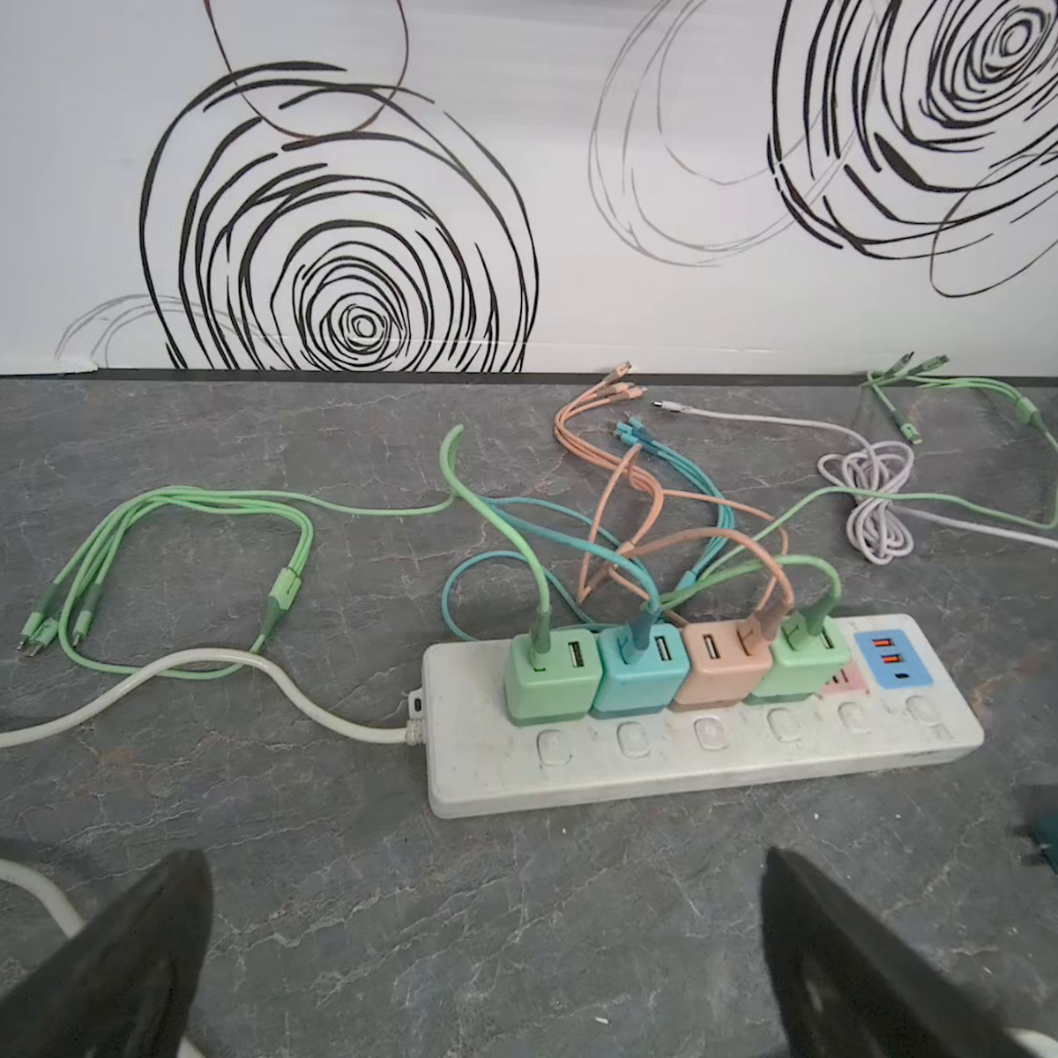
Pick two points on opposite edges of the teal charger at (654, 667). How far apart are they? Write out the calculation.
True span ~ 4.1 cm
Opposite edges: (603, 674), (689, 663)
Span in the image = sqrt((689 - 603)**2 + (674 - 663)**2) = 87 px
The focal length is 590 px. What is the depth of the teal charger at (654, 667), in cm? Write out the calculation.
Distance from the camera = focal length * true span / span in the image = 590 * 4.1 / 87 = 27.8 cm
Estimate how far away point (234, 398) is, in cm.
46.6
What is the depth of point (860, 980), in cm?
6.9
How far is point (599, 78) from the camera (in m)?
0.407
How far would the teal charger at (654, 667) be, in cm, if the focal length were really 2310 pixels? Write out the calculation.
Distance from the camera = focal length * true span / span in the image = 2310 * 4.1 / 87 = 108.9 cm
